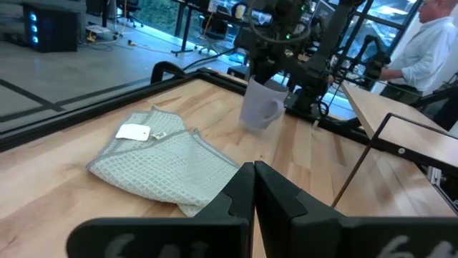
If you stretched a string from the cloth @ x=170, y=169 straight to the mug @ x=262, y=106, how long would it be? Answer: Approximately 25.9 cm
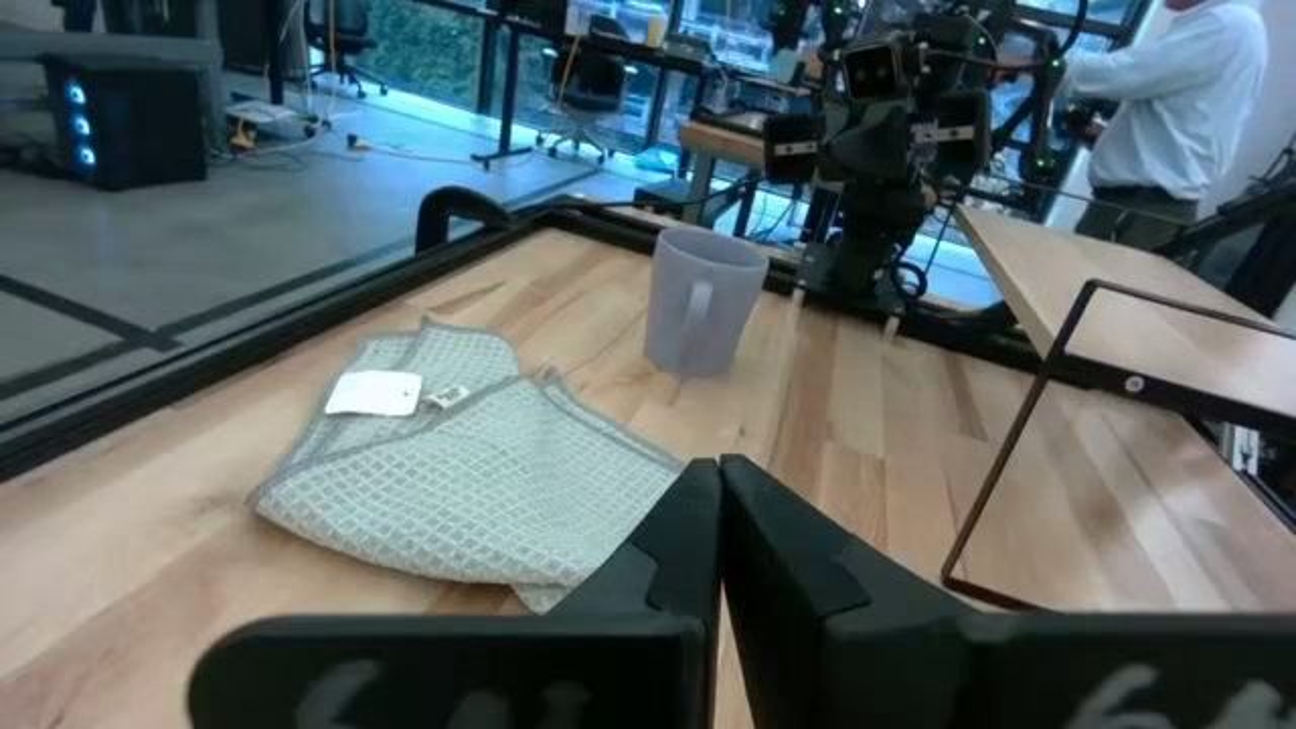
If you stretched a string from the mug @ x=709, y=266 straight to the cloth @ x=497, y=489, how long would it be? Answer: Approximately 23.3 cm
